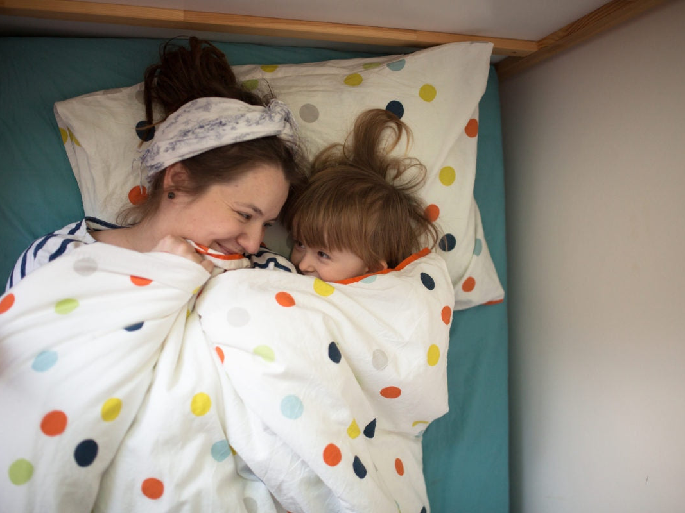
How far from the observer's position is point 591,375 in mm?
1163

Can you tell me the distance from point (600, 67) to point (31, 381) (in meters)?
1.21

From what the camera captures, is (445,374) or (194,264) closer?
(194,264)

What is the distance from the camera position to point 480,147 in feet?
4.17

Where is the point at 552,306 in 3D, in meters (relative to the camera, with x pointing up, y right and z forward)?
(-0.12, 0.51, 1.27)

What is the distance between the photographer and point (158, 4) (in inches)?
37.1

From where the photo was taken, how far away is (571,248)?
47.6 inches

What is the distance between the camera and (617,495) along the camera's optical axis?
1.10 metres

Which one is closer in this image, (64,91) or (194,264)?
(194,264)

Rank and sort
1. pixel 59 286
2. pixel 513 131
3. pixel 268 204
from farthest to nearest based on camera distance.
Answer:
pixel 513 131
pixel 268 204
pixel 59 286

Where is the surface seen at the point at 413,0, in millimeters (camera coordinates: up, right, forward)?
(495, 136, 998)

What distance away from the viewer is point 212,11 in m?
0.99

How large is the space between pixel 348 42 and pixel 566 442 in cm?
107

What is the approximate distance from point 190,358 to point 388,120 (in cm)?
63

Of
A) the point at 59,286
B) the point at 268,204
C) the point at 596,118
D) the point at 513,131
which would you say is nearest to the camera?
the point at 59,286

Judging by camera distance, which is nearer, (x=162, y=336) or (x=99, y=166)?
(x=162, y=336)

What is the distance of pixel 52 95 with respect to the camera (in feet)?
3.28

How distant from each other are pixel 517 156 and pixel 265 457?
3.31 ft

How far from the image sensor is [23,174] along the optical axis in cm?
98

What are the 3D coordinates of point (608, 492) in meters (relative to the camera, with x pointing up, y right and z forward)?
(-0.51, 0.58, 1.12)

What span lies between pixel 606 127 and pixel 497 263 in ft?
1.29

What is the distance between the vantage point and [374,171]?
43.2 inches

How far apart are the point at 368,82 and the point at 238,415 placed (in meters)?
0.72
